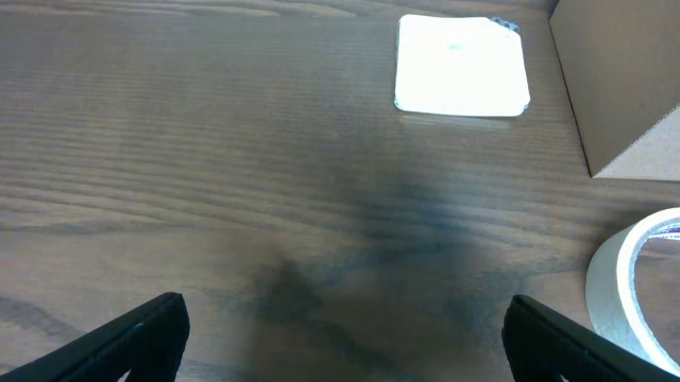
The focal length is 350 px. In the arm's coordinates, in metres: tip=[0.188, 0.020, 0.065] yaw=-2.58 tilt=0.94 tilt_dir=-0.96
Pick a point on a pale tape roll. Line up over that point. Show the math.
Pale tape roll: pixel (617, 319)
Spot straight below the gripper: (349, 338)
Gap right in the image: about 0.112 m
Gap up in the image: about 0.005 m
Image right, in the arm's axes = (cos(yaw), sin(yaw)) = (cos(-2.58), sin(-2.58)) = (-0.846, -0.533)
Image up, in the arm's axes = (-sin(yaw), cos(yaw)) = (0.533, -0.846)
Move = gap right * image right + gap up * image up = 0.112 * (-0.846, -0.533) + 0.005 * (0.533, -0.846) = (-0.092, -0.064) m
Target = tip + move = (0.188, 0.020) + (-0.092, -0.064) = (0.096, -0.044) m
Length of the move = sqrt((-0.092)^2 + (-0.064)^2) = 0.112 m
Lined up to begin with (within 0.02 m)? 0.112 >= 0.02, so no
